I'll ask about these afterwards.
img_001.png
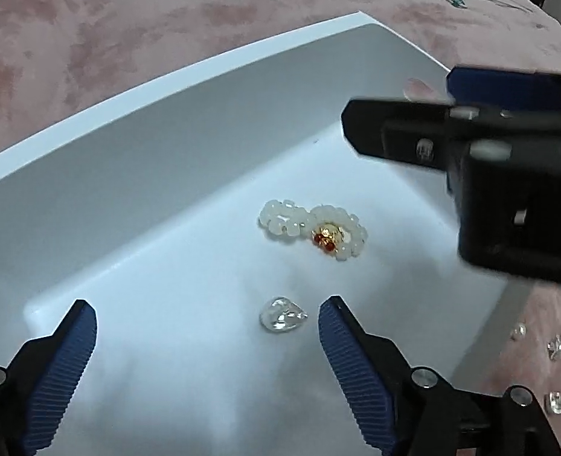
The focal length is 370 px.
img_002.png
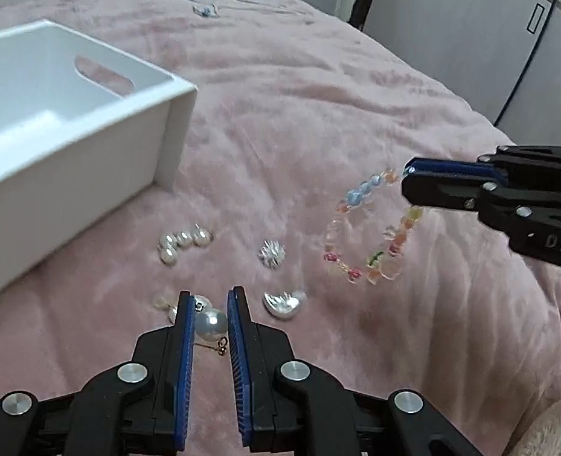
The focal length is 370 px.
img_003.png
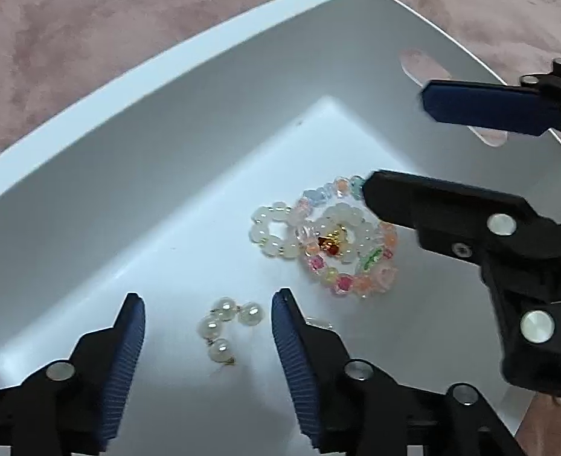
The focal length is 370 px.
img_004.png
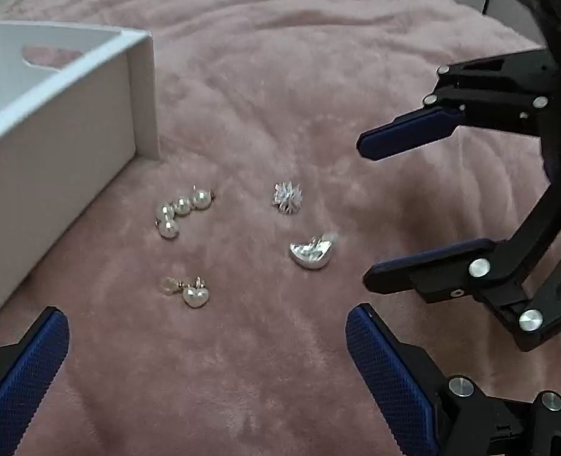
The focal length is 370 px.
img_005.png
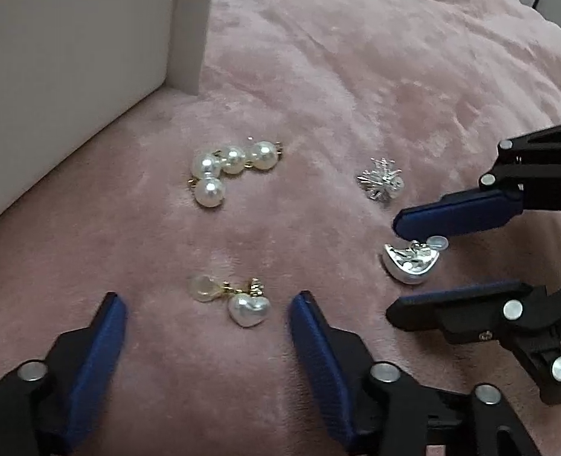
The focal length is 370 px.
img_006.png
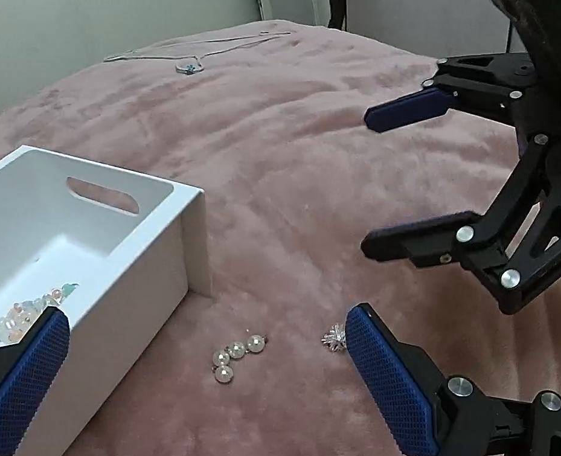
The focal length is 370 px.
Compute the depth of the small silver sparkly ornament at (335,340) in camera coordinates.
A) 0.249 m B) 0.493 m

A) 0.249 m

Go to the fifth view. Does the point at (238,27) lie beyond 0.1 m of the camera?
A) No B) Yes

B) Yes

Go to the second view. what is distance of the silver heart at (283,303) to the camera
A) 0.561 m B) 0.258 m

B) 0.258 m

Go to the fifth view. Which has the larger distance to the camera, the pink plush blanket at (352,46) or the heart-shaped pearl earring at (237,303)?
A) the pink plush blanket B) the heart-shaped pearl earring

A) the pink plush blanket

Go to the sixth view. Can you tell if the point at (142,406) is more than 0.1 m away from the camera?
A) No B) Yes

B) Yes

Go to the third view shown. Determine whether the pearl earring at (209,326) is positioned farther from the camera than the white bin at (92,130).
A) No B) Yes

B) Yes

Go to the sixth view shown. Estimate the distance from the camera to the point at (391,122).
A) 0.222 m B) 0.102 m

A) 0.222 m

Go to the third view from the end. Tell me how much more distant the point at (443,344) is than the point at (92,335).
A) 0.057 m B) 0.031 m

B) 0.031 m

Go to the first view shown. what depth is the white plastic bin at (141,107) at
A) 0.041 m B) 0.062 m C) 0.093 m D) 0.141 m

D) 0.141 m

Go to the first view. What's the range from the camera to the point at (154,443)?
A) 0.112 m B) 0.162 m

B) 0.162 m

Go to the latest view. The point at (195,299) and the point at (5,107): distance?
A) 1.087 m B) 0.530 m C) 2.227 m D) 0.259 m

A) 1.087 m

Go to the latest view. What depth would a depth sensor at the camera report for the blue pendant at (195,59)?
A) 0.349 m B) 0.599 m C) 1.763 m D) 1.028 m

B) 0.599 m

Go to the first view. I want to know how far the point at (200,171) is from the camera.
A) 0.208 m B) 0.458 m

A) 0.208 m

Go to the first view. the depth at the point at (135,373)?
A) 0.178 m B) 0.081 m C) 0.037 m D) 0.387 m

A) 0.178 m

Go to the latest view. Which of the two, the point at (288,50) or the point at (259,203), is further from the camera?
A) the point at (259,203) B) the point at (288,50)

B) the point at (288,50)

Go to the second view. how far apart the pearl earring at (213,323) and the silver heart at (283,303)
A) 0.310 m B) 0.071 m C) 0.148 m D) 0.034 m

C) 0.148 m

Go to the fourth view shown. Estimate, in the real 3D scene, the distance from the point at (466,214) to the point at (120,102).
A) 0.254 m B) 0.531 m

A) 0.254 m

